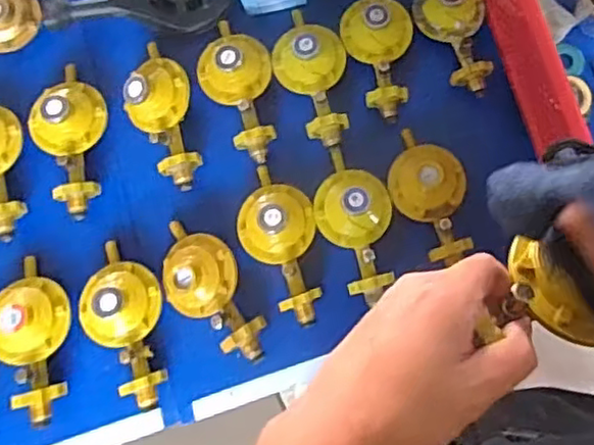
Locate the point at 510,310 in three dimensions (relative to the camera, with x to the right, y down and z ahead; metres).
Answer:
(0.120, 0.048, 0.371)

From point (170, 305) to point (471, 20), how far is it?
0.462 metres

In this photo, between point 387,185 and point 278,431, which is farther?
point 387,185

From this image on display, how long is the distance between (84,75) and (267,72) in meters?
0.232

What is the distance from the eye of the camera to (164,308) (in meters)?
0.755

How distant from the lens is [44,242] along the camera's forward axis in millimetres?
782

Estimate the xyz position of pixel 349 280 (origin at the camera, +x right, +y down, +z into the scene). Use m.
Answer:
(0.060, 0.059, 0.738)

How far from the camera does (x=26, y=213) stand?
2.555 feet

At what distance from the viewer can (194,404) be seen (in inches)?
30.03

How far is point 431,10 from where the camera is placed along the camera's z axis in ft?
2.401

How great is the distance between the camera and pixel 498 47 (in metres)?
0.734

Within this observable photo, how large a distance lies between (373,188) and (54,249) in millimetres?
357

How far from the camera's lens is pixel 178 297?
2.446 ft

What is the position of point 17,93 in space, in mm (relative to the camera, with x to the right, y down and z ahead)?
(-339, -164, 842)

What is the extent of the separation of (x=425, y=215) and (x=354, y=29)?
0.753ft

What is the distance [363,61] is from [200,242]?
0.888 feet

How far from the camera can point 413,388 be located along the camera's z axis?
1.125 feet

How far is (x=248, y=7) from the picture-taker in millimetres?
768

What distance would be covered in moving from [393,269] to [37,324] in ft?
1.213
